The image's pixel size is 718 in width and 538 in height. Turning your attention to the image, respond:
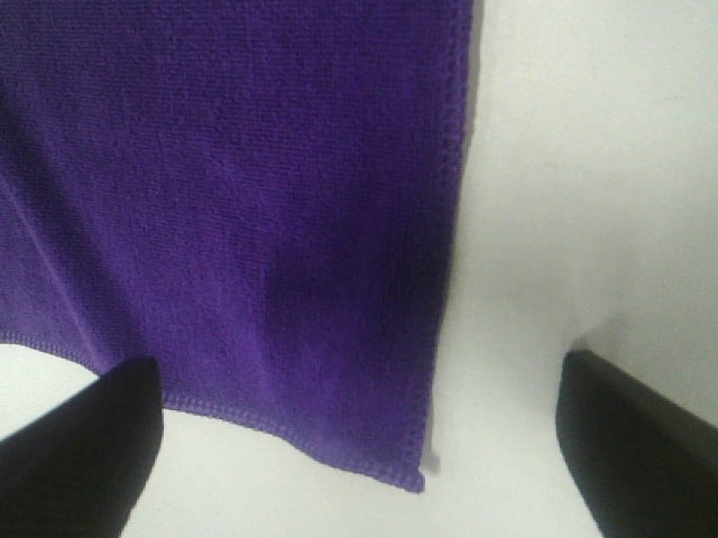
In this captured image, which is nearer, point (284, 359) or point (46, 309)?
point (284, 359)

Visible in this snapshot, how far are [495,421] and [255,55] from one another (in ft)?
0.345

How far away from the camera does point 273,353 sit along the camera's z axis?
159 millimetres

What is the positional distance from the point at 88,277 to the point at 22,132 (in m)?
0.048

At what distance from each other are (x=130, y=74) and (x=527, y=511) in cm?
15.2

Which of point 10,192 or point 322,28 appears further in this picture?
point 10,192

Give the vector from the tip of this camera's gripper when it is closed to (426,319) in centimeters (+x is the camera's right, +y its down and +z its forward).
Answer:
(1.6, -1.4, 1.4)

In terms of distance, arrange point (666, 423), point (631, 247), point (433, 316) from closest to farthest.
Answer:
point (666, 423) → point (631, 247) → point (433, 316)

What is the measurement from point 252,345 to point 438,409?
0.055 meters

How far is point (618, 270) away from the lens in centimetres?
11.5

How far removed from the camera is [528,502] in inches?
5.60

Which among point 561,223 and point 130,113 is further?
point 130,113

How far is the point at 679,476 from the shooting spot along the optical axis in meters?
0.082

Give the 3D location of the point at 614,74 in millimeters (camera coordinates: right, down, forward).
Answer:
(47, -32, 104)

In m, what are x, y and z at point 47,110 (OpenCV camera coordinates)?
(-0.090, -0.040, 0.165)

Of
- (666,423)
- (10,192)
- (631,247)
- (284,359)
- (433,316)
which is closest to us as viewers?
(666,423)

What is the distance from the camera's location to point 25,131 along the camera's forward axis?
0.560 ft

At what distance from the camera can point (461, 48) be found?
11.1 centimetres

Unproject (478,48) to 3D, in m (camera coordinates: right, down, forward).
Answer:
(0.024, -0.040, 0.113)

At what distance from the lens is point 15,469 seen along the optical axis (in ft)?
0.251

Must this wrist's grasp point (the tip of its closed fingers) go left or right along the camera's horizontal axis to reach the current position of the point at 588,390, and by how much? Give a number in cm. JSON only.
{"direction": "right", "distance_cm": 4.4}

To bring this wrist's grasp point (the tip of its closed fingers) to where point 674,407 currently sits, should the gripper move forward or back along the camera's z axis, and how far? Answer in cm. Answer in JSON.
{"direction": "back", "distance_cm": 2.7}

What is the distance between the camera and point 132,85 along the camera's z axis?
0.149 m

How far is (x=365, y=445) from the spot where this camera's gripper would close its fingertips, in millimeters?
39

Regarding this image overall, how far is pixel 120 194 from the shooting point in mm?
164

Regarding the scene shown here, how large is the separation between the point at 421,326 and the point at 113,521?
0.244 feet
